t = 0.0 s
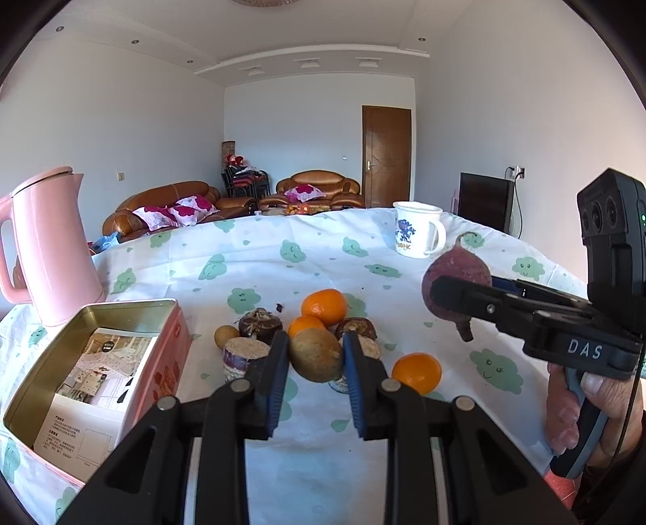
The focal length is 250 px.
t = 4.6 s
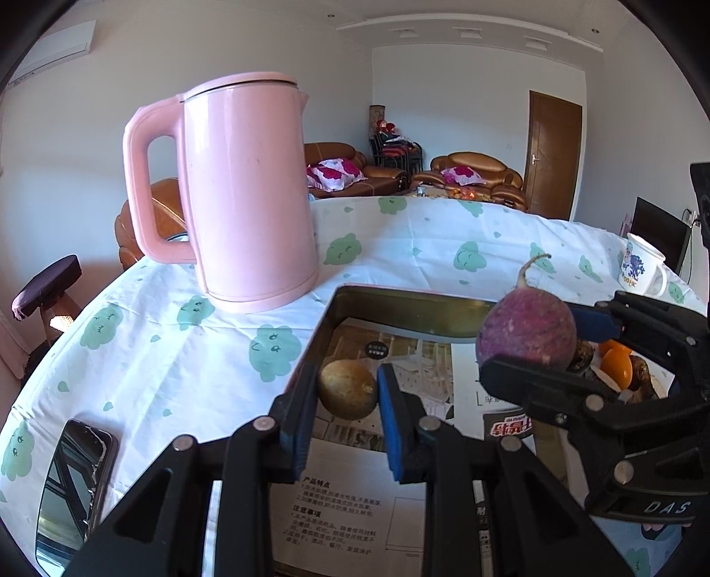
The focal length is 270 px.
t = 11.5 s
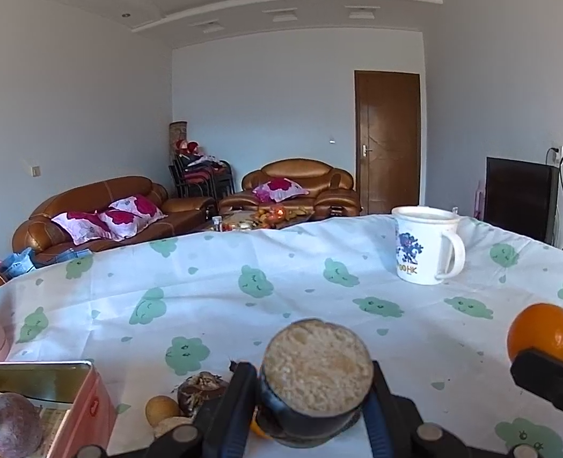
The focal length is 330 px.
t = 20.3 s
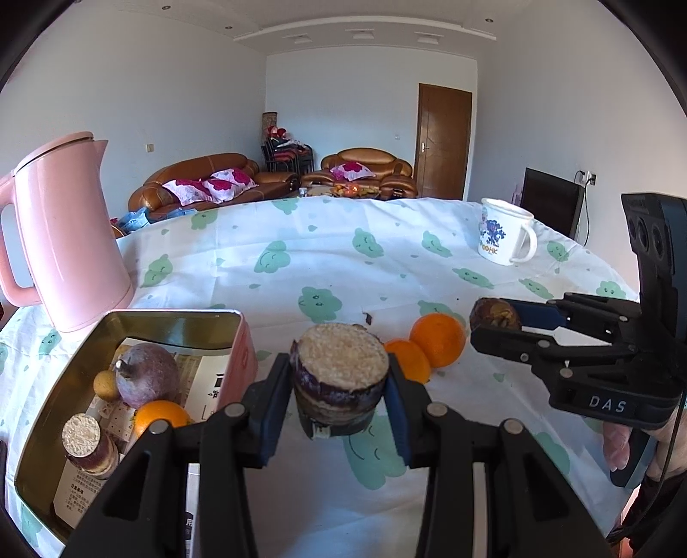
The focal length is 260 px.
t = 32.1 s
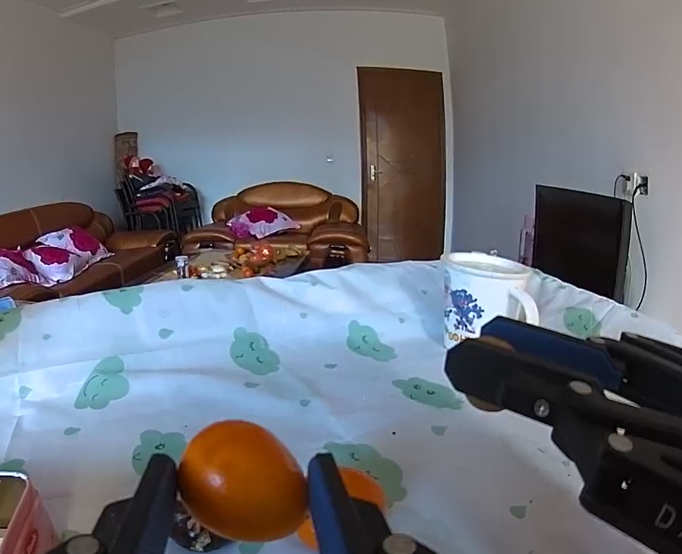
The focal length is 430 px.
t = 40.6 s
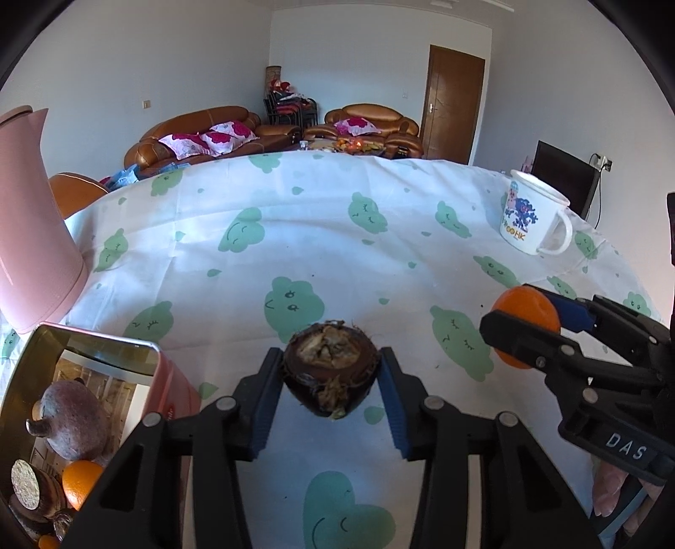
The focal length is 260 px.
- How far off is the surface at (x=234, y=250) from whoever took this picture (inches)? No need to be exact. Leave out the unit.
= 10
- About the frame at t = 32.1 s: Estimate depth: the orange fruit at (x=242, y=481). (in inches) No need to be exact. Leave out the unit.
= 4
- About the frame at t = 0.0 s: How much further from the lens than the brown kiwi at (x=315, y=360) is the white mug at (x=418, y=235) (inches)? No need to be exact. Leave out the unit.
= 13
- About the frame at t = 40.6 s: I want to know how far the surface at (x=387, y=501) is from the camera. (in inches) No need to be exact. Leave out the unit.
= 4
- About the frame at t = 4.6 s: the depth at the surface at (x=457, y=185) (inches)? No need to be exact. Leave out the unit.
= 113
